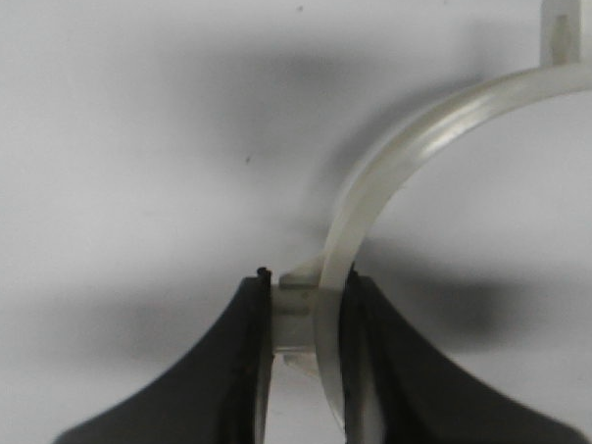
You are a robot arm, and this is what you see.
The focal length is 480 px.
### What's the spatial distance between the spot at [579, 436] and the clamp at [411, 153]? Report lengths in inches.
~2.7 in

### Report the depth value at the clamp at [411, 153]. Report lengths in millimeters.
The camera is 115 mm from the clamp at [411, 153].

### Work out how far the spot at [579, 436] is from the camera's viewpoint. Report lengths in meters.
That's 0.062 m.

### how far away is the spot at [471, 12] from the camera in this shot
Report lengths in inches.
Around 5.8 in.

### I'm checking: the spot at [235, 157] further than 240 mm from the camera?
no

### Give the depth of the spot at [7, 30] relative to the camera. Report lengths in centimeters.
Looks like 13.3 cm.

